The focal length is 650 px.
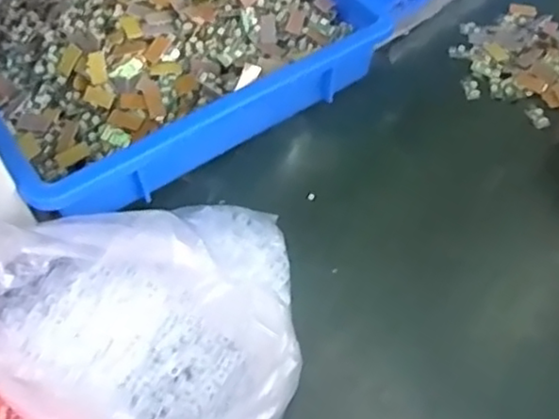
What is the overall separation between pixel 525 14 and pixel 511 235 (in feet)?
1.012

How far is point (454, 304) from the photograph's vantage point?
0.559 meters

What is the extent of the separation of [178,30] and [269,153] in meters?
0.153

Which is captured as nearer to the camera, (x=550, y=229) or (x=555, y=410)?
(x=555, y=410)

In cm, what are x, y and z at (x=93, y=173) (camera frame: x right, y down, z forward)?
(-14.6, -3.0, 53.0)

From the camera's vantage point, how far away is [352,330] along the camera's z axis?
0.555m

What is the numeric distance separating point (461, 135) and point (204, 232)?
0.287m

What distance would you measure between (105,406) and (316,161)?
11.36 inches

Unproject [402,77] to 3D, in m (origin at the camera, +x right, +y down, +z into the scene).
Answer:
(0.135, -0.144, 0.693)

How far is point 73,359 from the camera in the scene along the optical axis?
0.513 metres

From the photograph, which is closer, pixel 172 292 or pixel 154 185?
pixel 172 292

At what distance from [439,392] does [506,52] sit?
15.34 inches

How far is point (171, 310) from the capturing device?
53.7 cm

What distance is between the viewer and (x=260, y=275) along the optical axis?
0.538 metres

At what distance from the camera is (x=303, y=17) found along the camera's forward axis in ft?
2.171

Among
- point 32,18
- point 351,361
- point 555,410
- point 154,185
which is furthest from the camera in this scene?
point 32,18

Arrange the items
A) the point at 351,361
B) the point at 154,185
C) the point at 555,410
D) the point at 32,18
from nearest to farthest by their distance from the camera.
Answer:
the point at 555,410
the point at 351,361
the point at 154,185
the point at 32,18

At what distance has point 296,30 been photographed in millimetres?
658

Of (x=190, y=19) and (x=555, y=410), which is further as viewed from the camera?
(x=190, y=19)

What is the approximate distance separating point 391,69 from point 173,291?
0.339m

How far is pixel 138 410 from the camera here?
1.644 feet

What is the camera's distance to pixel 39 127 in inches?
25.22

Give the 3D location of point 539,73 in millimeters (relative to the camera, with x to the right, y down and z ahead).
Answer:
(283, -148, 681)
